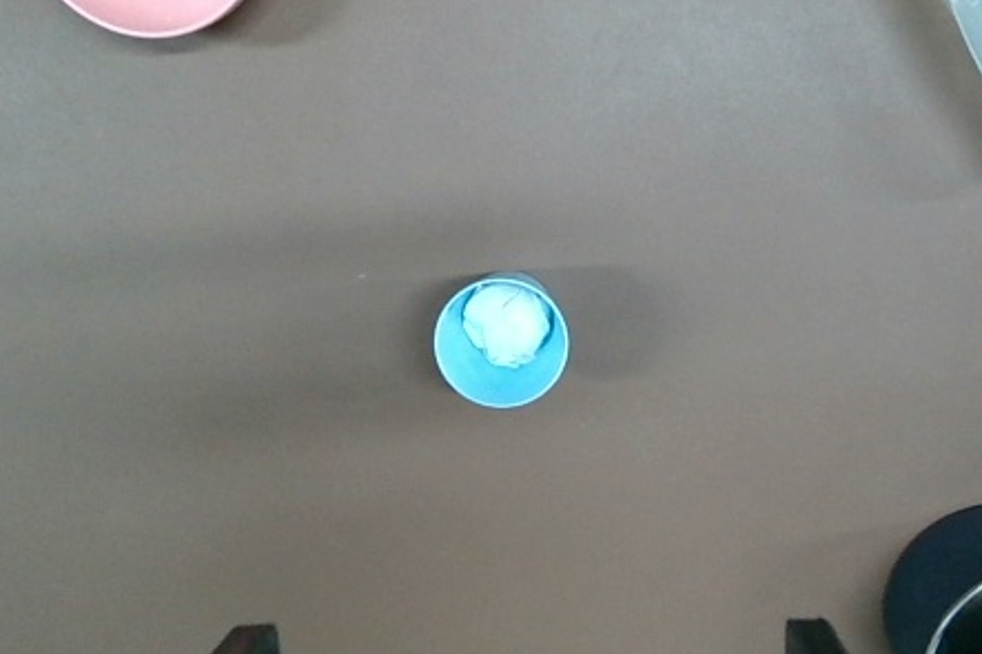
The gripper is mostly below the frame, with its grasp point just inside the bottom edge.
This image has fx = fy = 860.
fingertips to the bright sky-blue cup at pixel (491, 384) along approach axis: 15 inches.
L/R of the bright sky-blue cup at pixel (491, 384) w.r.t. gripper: Left.
